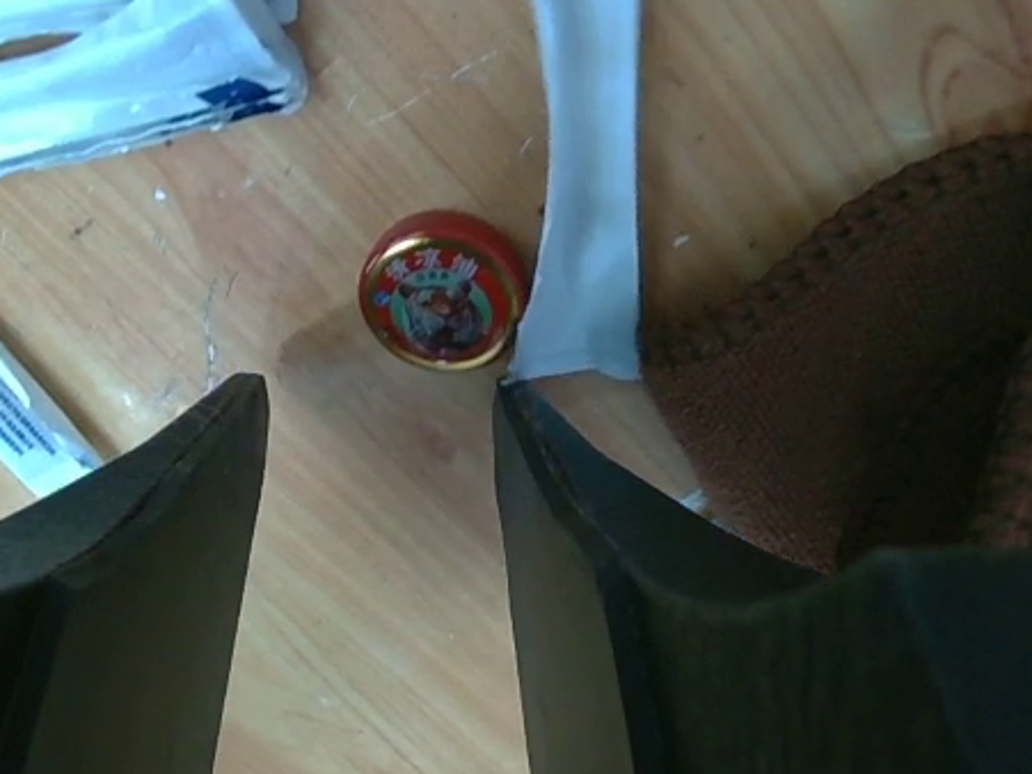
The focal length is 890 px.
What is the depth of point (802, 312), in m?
0.122
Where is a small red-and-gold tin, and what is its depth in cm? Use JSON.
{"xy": [440, 287], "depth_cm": 13.4}
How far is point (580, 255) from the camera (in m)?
0.130
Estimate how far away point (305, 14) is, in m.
0.124
